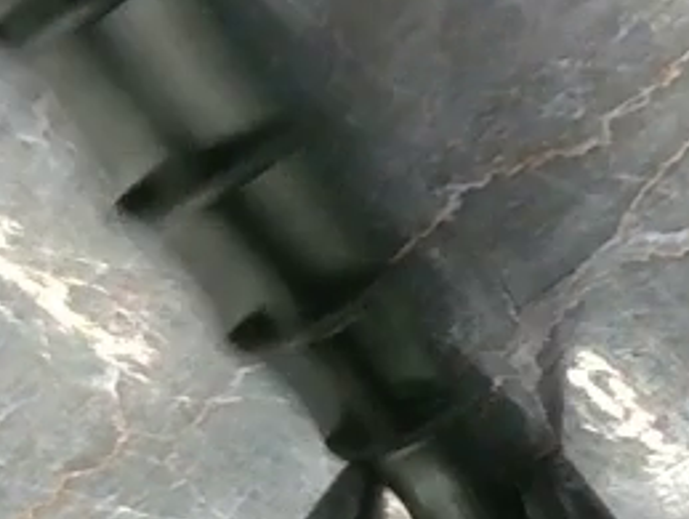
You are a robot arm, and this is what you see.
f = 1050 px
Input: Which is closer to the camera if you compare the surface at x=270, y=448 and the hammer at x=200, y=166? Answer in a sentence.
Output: It's the hammer at x=200, y=166.
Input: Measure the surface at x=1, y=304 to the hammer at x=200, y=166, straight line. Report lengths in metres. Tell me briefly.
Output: 0.037 m or so.
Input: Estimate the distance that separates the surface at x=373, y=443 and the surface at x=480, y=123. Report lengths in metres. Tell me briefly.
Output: ~0.044 m
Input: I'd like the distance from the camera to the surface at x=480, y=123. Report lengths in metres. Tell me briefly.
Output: Looks like 0.114 m.
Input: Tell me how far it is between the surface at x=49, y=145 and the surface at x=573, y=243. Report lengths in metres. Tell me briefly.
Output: About 0.060 m.
